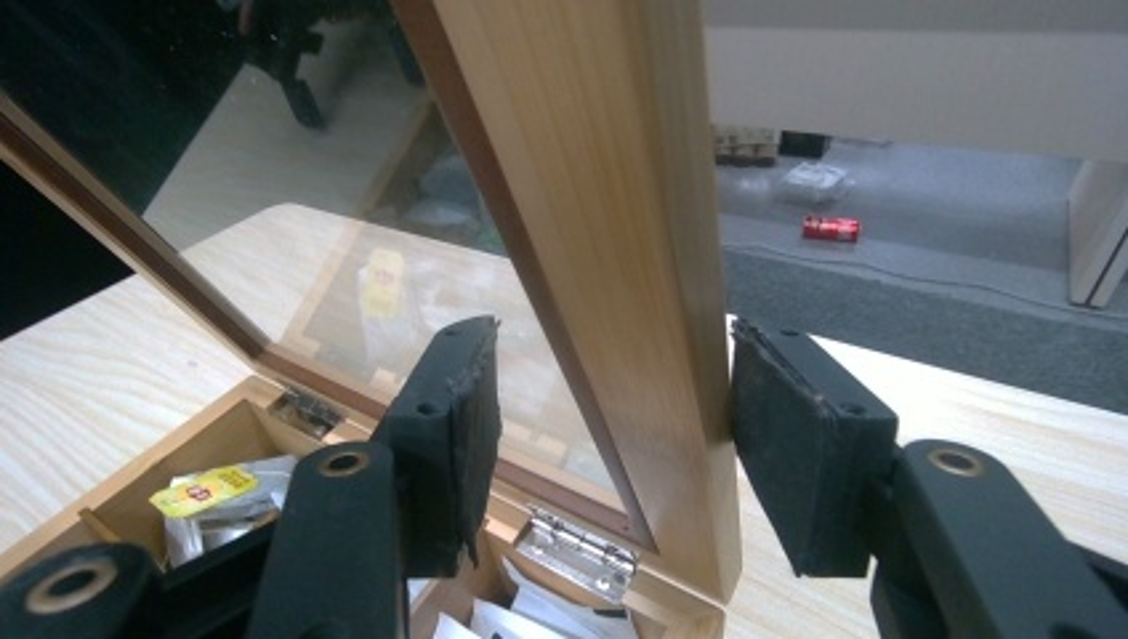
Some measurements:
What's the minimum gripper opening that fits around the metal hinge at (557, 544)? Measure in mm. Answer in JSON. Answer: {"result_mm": 15}
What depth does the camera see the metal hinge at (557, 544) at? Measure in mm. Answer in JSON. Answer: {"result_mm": 185}
